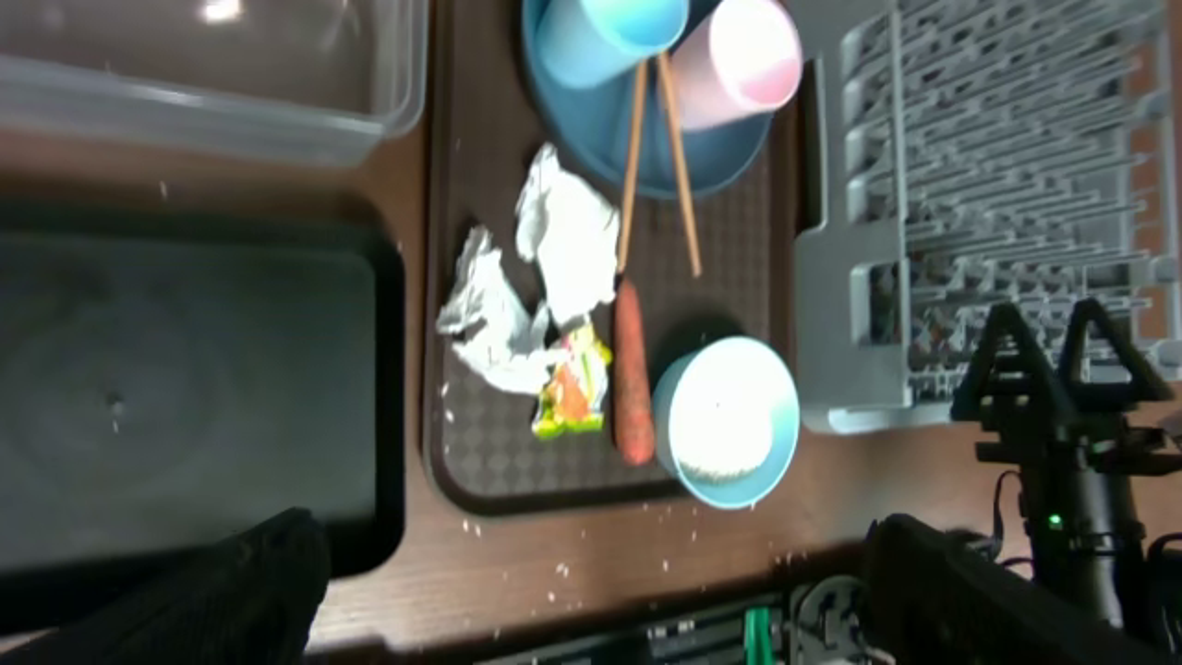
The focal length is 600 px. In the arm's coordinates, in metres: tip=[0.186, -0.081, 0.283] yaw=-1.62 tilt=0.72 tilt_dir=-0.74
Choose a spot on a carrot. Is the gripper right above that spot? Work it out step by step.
Carrot: pixel (630, 370)
Going straight down, the gripper lands at: (352, 422)
Error right in the picture: about 0.176 m
Error up in the picture: about 0.034 m
Picture right, in the arm's axes = (cos(yaw), sin(yaw)) = (cos(-1.62), sin(-1.62)) = (-0.049, -0.999)
Picture up, in the arm's axes = (-sin(yaw), cos(yaw)) = (0.999, -0.049)
Move = error right * picture right + error up * picture up = 0.176 * (-0.049, -0.999) + 0.034 * (0.999, -0.049) = (0.025, -0.177) m
New position = tip + move = (0.186, -0.081) + (0.025, -0.177) = (0.211, -0.258) m
Distance to move = sqrt(0.025^2 + (-0.177)^2) = 0.179 m
Lined up (within 0.02 m)? 0.179 >= 0.02, so no
